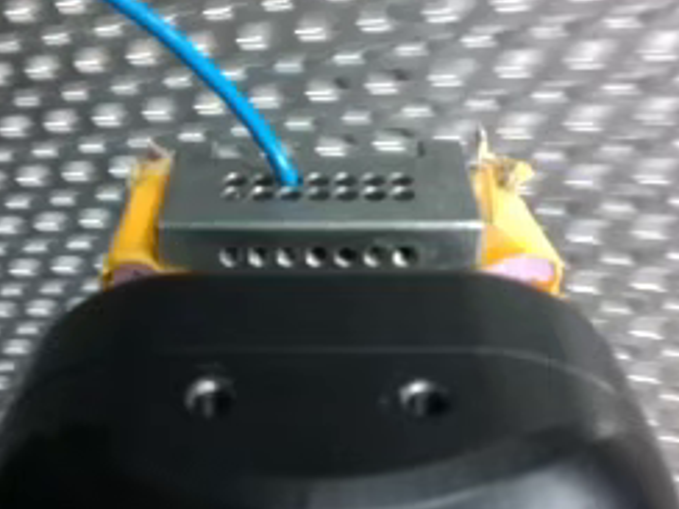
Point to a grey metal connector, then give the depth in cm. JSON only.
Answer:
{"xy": [315, 232], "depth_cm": 11.9}

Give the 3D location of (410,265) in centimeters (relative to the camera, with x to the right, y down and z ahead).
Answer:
(1.0, 0.2, 12.4)

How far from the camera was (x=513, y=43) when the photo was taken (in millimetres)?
255

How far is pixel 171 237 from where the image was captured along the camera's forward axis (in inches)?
4.73

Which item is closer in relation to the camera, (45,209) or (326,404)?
(326,404)

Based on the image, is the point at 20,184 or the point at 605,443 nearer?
the point at 605,443

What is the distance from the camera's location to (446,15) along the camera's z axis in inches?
10.03

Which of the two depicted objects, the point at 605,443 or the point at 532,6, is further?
the point at 532,6

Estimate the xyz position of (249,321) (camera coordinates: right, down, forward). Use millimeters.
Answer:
(-9, 7, 85)

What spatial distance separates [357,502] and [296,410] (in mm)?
11

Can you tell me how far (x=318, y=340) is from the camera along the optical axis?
0.271ft

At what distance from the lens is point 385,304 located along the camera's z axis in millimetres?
88

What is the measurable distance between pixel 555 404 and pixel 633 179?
211mm

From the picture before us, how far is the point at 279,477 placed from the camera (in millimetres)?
68

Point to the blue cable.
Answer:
(162, 31)

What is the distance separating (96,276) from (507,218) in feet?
0.793

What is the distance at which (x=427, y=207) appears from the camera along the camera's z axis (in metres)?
0.123

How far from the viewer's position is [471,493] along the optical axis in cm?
6.8
